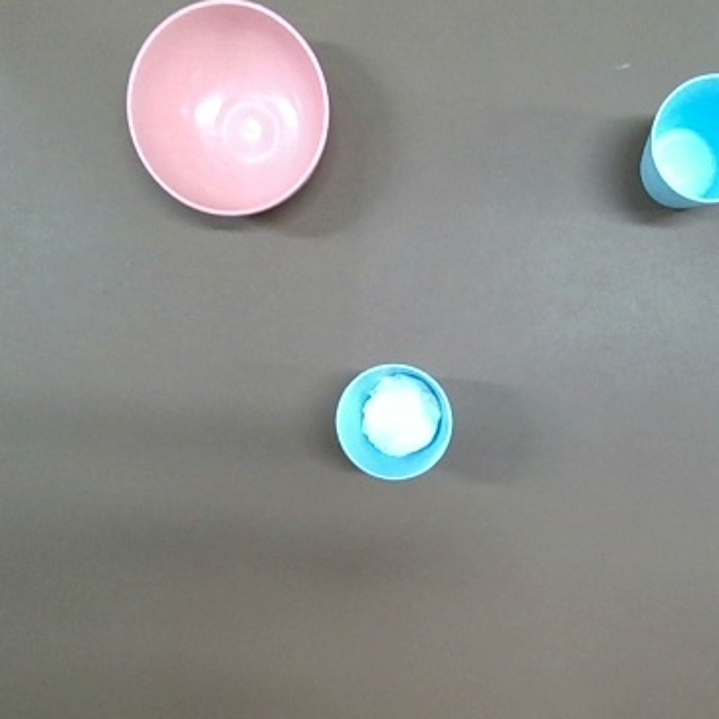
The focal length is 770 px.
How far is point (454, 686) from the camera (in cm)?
61.2
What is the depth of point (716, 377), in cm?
56.6
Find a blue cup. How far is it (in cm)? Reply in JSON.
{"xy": [712, 141], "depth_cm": 53.0}
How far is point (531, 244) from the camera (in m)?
0.55
